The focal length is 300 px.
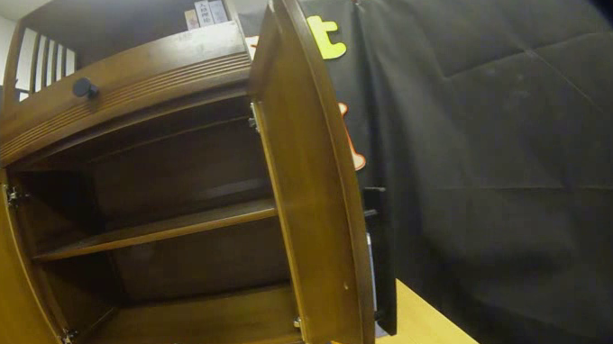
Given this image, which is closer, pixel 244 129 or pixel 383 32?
pixel 244 129

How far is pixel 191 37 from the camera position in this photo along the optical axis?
37.8 cm

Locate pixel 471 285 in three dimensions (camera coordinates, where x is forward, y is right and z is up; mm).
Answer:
(621, 453, -304)

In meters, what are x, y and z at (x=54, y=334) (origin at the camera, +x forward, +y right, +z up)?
(0.290, -0.454, -0.322)

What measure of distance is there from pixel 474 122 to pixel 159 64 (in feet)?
2.260

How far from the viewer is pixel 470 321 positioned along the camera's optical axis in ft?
1.935

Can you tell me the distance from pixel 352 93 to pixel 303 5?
0.591 m

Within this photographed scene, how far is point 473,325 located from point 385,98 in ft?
3.018

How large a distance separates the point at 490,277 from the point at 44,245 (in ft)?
3.208

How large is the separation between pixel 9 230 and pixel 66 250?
133 mm

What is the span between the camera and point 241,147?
630 millimetres

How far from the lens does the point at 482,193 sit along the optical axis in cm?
61.6

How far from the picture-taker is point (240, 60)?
0.375 m

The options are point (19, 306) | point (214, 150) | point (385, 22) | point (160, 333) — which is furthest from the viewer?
point (385, 22)

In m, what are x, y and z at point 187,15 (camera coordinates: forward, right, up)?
(0.624, -0.280, 0.495)

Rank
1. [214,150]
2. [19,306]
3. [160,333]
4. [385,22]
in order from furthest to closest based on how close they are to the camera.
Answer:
[385,22]
[214,150]
[160,333]
[19,306]

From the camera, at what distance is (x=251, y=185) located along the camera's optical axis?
24.67 inches

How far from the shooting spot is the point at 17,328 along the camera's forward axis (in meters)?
0.216

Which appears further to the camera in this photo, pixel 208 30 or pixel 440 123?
pixel 440 123

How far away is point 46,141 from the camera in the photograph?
30.8cm

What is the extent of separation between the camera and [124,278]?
598mm

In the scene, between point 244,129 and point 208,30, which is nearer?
point 208,30

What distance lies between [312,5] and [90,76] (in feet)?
3.982
